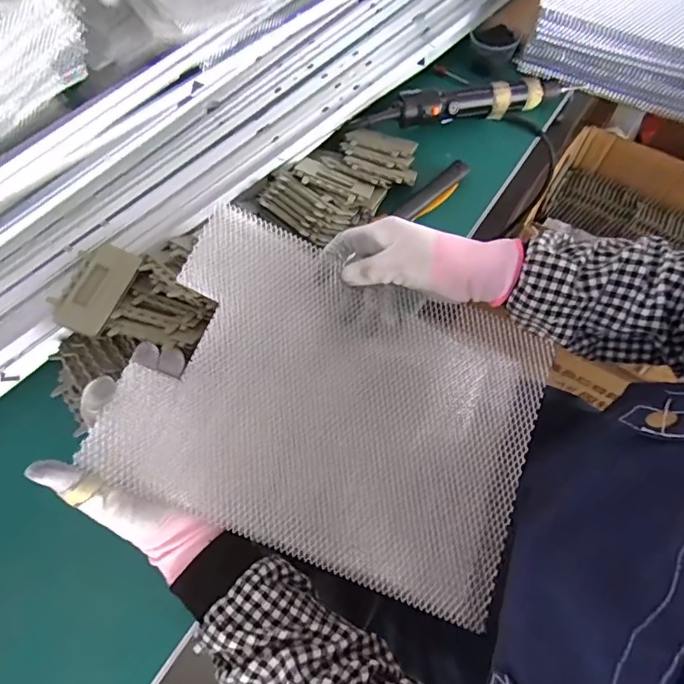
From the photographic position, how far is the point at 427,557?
0.39 meters

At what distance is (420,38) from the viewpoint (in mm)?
605

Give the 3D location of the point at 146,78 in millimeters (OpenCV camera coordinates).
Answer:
(-228, -308, 564)

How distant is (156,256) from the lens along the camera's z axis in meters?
0.46

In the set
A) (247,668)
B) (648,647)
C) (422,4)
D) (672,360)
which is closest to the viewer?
(648,647)

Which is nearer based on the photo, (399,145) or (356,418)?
(356,418)

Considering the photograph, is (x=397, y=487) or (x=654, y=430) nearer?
(x=654, y=430)

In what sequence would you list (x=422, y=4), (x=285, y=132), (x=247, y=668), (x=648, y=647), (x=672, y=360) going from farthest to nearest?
(x=422, y=4), (x=285, y=132), (x=672, y=360), (x=247, y=668), (x=648, y=647)

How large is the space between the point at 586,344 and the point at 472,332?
0.10m

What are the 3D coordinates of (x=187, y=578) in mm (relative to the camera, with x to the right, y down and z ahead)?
(-125, 191, 390)

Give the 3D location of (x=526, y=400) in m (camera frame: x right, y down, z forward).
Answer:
(0.163, 0.052, 0.427)

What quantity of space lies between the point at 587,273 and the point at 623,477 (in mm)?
193

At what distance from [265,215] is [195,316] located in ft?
0.46

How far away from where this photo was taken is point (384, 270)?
0.42 meters

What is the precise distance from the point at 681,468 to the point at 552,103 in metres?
0.53

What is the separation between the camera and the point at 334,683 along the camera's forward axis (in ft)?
1.06

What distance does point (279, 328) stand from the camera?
43.3 cm

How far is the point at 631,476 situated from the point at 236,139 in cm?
47.8

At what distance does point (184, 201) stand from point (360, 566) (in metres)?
0.39

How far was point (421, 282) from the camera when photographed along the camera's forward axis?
1.381ft

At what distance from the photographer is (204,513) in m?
0.38

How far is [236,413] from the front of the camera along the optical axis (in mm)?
408

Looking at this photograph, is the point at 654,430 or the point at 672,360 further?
the point at 672,360
